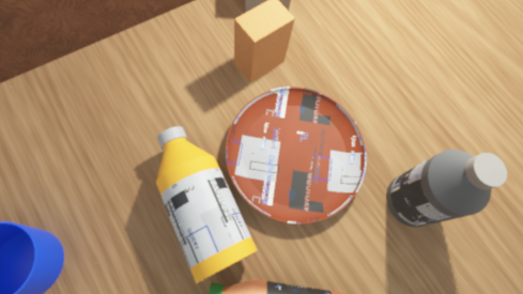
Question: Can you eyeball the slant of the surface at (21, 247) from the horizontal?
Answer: Approx. 0°

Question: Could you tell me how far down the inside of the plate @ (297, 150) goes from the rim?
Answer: Approx. 14 millimetres

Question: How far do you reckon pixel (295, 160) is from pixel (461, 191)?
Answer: Approx. 189 millimetres

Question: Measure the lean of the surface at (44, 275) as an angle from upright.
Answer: Approx. 1°

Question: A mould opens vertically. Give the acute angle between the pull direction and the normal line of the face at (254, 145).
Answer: Approx. 0°

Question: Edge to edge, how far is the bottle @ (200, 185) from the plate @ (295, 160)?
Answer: Approx. 11 millimetres

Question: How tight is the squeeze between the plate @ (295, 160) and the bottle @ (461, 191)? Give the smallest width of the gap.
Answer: Approx. 37 millimetres

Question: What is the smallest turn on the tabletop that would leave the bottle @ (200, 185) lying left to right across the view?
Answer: Approx. 64°

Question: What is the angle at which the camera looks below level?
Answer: Approx. 72°

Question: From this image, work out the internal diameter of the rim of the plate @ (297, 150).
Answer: Approx. 168 millimetres

